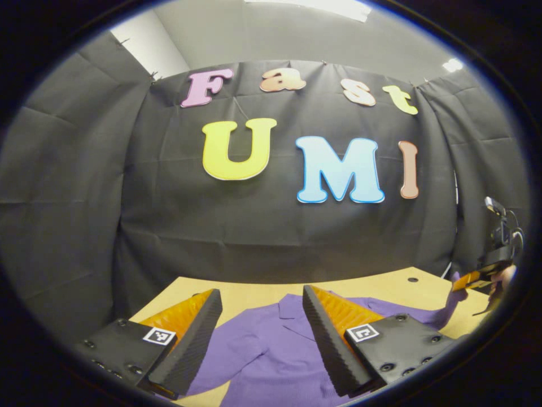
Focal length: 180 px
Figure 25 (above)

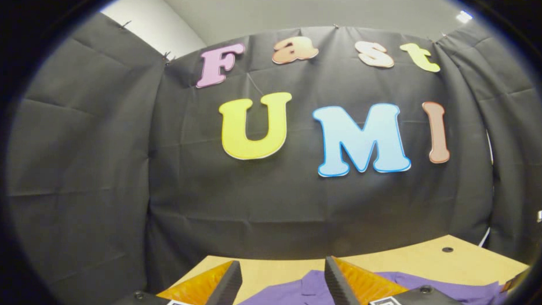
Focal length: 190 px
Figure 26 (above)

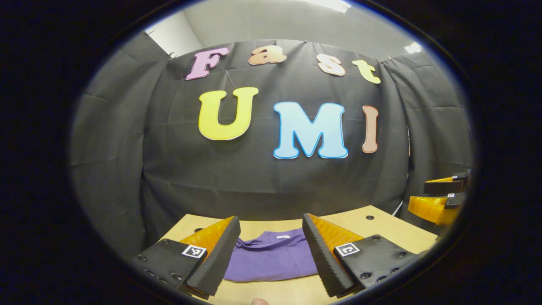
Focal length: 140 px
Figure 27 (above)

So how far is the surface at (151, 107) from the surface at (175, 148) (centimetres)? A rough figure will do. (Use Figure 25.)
51 centimeters
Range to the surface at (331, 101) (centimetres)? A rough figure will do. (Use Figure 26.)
78 centimeters
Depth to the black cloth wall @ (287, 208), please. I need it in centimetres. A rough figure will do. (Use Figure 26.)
72 centimeters
